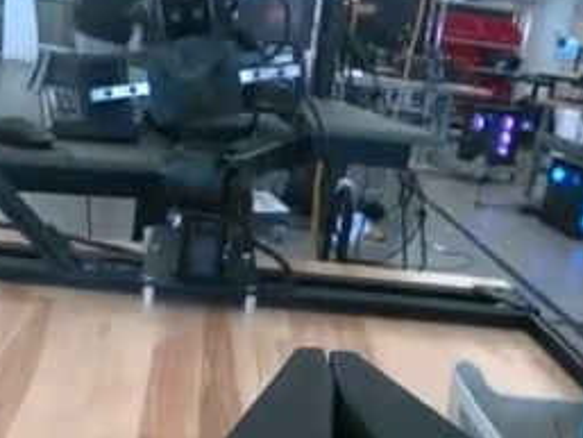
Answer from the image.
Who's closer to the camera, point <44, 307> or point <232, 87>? point <232, 87>
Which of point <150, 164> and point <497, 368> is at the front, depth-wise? point <497, 368>
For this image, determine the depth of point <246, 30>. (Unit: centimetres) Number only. 61.4
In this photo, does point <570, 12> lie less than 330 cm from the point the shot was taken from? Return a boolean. false
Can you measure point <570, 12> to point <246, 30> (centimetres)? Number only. 519.0
